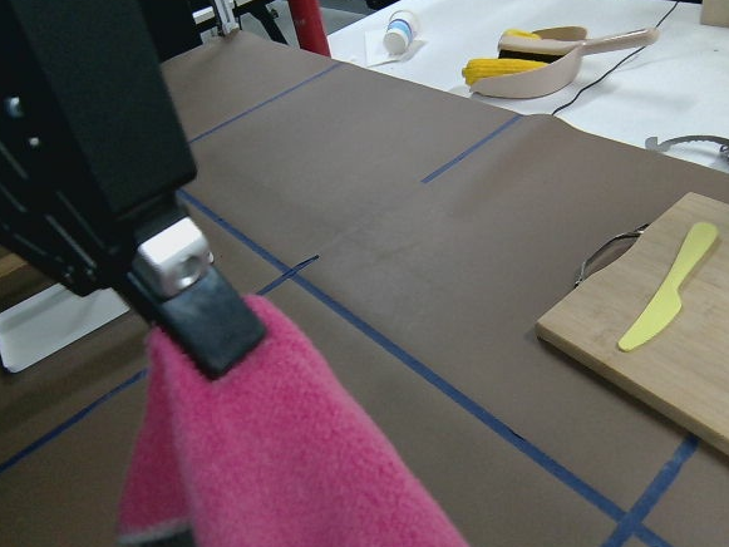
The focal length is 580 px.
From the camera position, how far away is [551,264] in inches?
22.39

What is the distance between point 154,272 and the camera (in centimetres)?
17.3

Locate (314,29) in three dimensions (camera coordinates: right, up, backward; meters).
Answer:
(-0.104, 0.509, -1.217)

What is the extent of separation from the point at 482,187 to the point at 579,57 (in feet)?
1.643

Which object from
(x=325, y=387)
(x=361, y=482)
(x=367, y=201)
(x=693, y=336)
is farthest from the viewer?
(x=367, y=201)

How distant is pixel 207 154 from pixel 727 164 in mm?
742

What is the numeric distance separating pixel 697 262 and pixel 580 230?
11.9 cm

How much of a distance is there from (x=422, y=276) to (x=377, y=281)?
47 millimetres

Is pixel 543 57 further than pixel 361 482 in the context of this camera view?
Yes

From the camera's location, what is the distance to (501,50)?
1.085 m

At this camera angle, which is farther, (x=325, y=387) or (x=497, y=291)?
(x=497, y=291)

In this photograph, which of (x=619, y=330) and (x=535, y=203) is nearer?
(x=619, y=330)

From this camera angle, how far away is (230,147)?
89.3 centimetres

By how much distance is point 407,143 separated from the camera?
79.7 cm

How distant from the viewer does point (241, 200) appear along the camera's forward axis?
77.2cm

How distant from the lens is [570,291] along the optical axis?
53.7 cm

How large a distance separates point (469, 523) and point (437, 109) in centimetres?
61.8

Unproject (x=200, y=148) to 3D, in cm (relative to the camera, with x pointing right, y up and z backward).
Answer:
(-25.6, 19.4, -91.0)

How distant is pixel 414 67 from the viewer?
3.921 ft

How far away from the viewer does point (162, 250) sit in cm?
17.3

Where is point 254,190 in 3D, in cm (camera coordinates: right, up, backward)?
(-14.8, 11.2, -78.5)

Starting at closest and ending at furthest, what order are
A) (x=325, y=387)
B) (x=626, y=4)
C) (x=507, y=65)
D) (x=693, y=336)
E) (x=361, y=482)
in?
(x=361, y=482) → (x=325, y=387) → (x=693, y=336) → (x=507, y=65) → (x=626, y=4)

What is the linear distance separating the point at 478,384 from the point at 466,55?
35.43 inches
